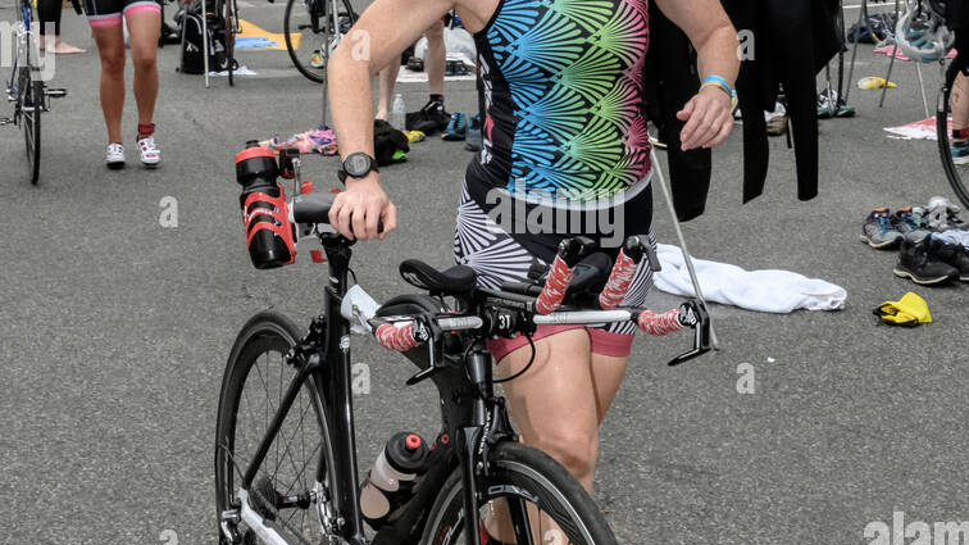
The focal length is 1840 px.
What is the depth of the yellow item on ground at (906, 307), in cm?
764.8
